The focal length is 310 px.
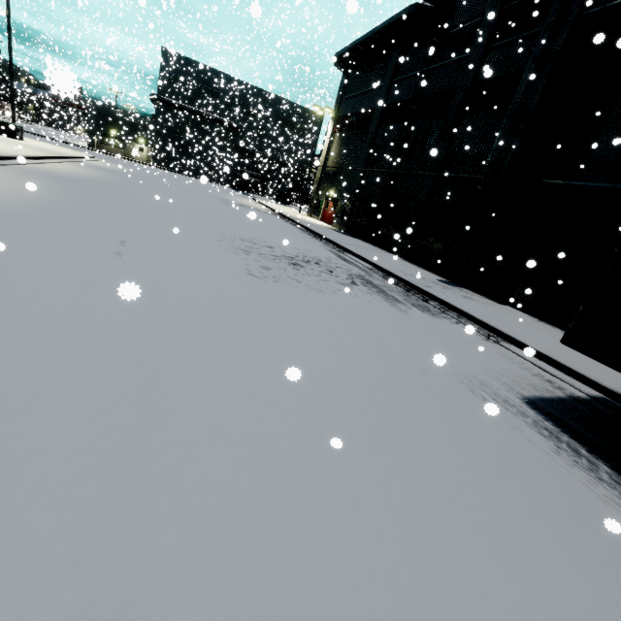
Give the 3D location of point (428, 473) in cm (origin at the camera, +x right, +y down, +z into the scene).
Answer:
(119, 165, 313)

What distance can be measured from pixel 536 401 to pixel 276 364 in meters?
4.70

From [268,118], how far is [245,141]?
5077 millimetres

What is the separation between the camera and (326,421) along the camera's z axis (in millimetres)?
3441

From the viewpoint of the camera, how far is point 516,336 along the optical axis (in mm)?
8266

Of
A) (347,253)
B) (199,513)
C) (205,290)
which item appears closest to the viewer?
(199,513)

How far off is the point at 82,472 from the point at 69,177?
17965mm

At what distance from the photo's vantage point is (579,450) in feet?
14.2

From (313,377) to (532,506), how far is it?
2.64m

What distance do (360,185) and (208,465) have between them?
81.2ft

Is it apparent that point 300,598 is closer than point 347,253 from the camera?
Yes

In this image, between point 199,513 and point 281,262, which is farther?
point 281,262

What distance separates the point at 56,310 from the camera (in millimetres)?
4051

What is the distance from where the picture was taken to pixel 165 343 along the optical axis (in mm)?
4004

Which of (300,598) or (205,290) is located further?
(205,290)

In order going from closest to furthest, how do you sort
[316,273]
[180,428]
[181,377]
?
[180,428]
[181,377]
[316,273]

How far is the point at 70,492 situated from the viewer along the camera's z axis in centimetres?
209

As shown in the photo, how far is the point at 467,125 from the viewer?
1588cm

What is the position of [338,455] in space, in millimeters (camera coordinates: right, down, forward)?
(271, 1421, 3041)

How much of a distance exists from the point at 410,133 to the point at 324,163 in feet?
40.2

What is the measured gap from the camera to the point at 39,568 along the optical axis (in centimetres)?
170

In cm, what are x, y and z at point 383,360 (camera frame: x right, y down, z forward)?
(126, 86, 532)

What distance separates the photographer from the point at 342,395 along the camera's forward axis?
3994mm
